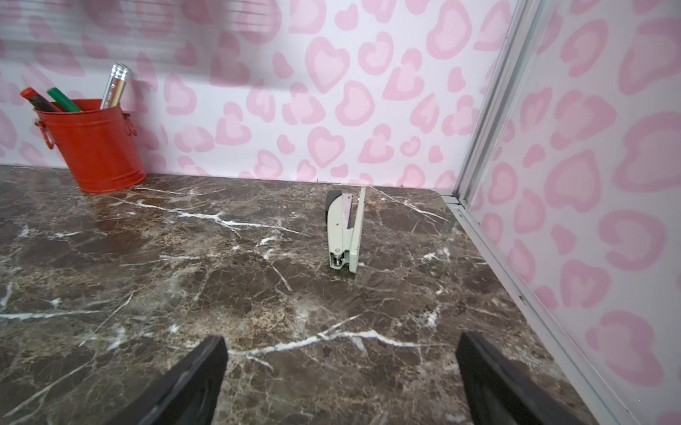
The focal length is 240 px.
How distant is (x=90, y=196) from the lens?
372 mm

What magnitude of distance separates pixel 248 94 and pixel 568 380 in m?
0.529

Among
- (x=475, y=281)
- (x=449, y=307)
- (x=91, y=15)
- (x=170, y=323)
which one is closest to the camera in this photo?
(x=170, y=323)

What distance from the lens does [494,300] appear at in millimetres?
267

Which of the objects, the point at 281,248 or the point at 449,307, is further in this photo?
the point at 281,248

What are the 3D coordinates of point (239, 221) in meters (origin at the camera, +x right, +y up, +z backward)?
(-0.143, -0.012, -0.348)

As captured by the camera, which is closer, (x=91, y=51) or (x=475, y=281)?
(x=475, y=281)

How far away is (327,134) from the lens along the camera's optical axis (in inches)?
18.00

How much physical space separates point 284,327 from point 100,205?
0.350 metres

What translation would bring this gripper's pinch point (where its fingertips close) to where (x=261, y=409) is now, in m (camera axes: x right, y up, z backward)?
(-0.056, -0.084, -0.079)

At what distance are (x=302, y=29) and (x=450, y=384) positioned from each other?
46.7 centimetres

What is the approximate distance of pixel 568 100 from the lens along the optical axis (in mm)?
314

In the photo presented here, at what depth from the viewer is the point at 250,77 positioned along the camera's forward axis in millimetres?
410

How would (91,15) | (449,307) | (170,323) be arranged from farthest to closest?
1. (91,15)
2. (449,307)
3. (170,323)

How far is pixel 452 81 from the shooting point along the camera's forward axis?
41.7cm

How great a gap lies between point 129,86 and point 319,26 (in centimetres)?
34.0

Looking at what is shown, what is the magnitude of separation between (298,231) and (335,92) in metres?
0.244

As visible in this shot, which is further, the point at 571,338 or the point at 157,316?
the point at 571,338

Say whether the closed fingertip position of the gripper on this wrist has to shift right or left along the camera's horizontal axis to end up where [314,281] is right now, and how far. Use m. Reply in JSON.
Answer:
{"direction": "left", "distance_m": 0.027}

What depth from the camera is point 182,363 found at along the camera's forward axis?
8.2 centimetres

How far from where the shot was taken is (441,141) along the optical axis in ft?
1.533

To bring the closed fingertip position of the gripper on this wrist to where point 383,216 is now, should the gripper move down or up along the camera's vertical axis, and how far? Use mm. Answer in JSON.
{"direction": "up", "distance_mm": 45}

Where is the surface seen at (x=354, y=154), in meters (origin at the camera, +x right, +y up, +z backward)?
(0.034, 0.108, -0.476)

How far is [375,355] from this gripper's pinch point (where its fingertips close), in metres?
0.138

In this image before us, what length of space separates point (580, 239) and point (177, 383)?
1.347ft

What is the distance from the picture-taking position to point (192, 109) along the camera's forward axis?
43.1 cm

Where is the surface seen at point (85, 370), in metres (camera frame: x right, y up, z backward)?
(-0.196, -0.115, -0.186)
